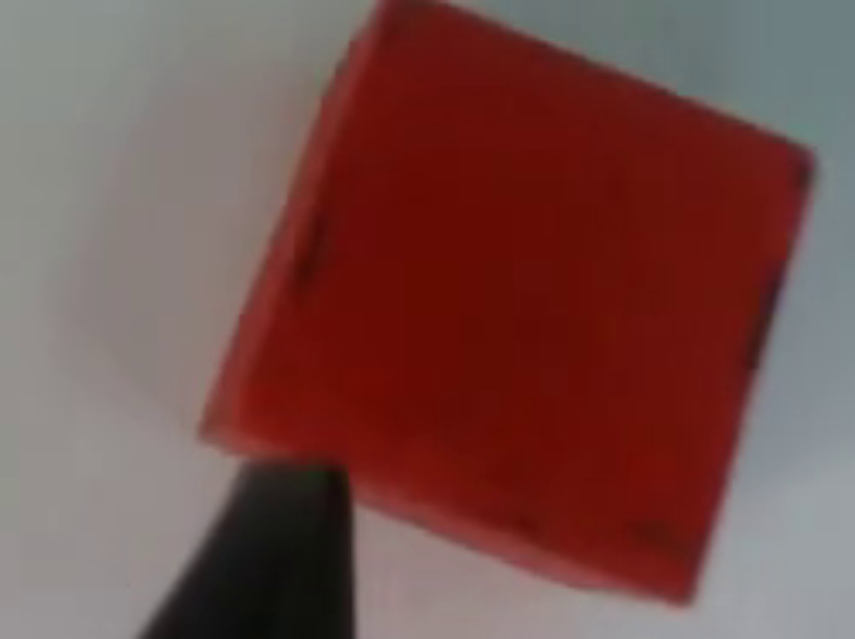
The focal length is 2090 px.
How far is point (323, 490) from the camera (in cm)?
11.2
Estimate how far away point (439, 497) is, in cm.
20.4
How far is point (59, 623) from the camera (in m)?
0.242
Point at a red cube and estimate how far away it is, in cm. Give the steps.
Location: (514, 295)
Edge pixels: (438, 531), (615, 72)
Apparent span = sqrt((615 - 438)^2 + (531 - 72)^2) = 492 px
True span ≈ 5.0 cm
Depth = focal length * true span / apparent span = 2090 * 5.0 / 492 = 21.2 cm
